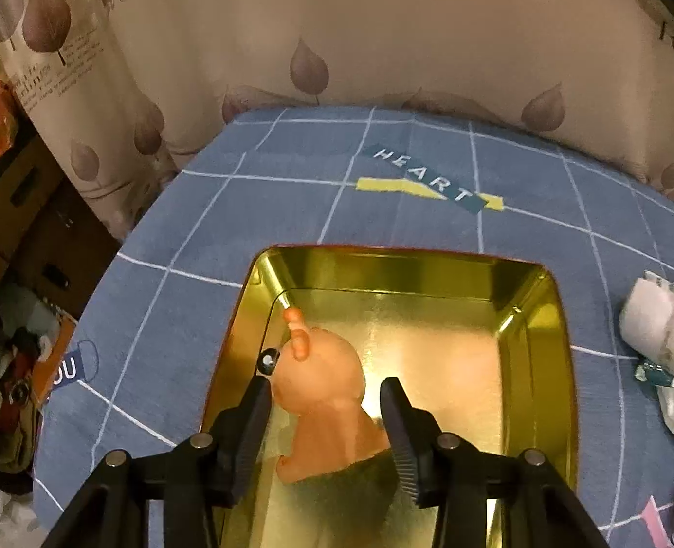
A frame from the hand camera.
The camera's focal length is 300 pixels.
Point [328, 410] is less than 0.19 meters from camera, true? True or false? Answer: true
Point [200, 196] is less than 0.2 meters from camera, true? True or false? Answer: false
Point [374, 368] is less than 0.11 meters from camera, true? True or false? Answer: false
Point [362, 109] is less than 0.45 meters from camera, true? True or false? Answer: true
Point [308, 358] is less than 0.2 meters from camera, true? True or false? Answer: true
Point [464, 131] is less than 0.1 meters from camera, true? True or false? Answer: false
